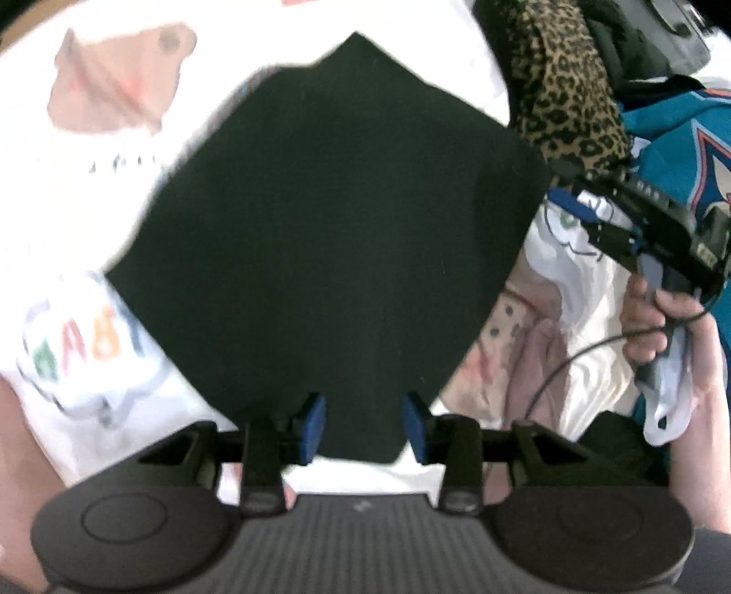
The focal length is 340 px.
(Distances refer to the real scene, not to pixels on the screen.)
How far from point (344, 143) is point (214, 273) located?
0.429 ft

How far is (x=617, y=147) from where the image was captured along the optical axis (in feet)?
0.938

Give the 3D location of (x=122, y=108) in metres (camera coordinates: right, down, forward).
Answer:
(-0.207, -0.181, 0.188)

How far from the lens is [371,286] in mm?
253

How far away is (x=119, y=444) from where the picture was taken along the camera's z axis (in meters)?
0.204

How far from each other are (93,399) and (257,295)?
16.0 centimetres

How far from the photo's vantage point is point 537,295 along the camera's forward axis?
313 millimetres

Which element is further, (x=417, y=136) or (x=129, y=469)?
(x=417, y=136)

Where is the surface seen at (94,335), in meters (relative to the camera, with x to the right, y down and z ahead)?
(-0.206, 0.009, 0.198)

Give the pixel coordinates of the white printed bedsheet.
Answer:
(73, 192)

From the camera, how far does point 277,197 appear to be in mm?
222

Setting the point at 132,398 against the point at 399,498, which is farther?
the point at 132,398

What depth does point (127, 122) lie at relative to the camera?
19.2 centimetres

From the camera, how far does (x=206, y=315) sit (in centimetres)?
22.3

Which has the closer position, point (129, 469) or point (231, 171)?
point (129, 469)

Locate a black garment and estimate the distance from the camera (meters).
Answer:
(329, 238), 0.238 meters

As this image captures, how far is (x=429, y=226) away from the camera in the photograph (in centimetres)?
26.5

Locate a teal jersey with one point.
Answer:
(676, 119)

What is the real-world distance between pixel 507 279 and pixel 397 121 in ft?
0.567

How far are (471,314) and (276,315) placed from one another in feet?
0.530
